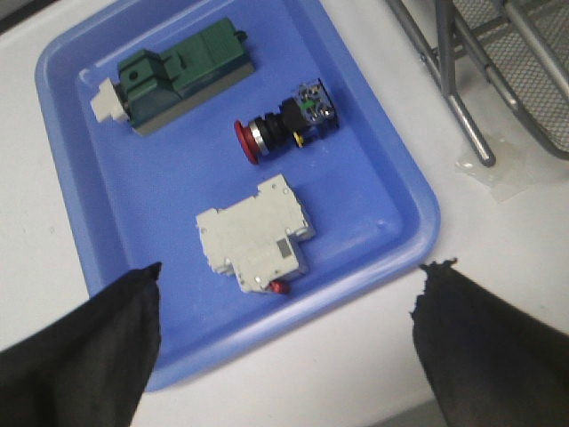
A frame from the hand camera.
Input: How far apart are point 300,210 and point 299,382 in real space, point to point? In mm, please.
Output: It comes to 121 millimetres.
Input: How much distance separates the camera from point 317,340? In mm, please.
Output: About 312 millimetres from the camera.
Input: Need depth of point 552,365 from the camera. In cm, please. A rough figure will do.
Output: Approximately 7 centimetres.
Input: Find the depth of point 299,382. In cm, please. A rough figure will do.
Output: It's roughly 31 centimetres from the lens.
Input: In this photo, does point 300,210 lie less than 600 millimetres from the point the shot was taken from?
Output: Yes.
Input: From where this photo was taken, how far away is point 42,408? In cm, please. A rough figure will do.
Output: Roughly 7 centimetres.
